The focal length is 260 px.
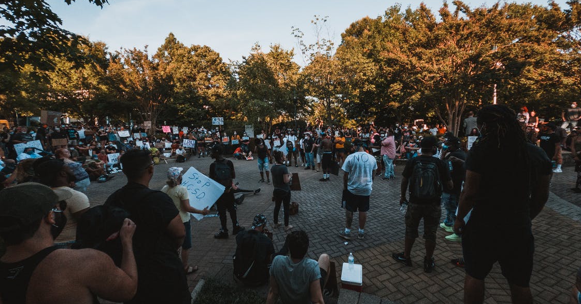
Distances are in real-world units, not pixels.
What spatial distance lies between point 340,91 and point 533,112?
1110cm

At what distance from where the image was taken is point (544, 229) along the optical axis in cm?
529

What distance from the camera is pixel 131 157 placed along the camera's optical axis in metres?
2.08

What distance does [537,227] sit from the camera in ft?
17.7

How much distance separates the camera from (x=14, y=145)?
914 cm

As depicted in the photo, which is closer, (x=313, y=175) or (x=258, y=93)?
(x=313, y=175)

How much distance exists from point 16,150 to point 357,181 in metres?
11.6

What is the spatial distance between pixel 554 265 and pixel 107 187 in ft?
44.9

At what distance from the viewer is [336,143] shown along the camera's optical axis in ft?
40.0

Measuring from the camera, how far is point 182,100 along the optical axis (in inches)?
1329

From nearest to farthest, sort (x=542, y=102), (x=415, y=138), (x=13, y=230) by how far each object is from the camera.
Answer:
1. (x=13, y=230)
2. (x=415, y=138)
3. (x=542, y=102)

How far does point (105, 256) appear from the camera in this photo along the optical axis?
1.42 metres

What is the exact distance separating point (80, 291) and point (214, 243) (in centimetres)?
432

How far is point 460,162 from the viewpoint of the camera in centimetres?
500

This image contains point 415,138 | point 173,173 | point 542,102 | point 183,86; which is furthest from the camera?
point 183,86

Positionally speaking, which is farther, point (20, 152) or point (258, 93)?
point (258, 93)

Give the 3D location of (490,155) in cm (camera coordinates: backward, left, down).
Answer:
(-226, -179, 3)

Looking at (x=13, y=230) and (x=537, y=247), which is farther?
(x=537, y=247)

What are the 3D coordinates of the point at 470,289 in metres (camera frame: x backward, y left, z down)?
(-2.38, -1.67, 1.27)

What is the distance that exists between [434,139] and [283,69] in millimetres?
19405

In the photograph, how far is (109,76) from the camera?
24278mm

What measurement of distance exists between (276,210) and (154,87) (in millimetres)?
25604

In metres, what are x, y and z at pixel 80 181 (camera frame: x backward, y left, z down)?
(-5.49, 4.42, 0.62)
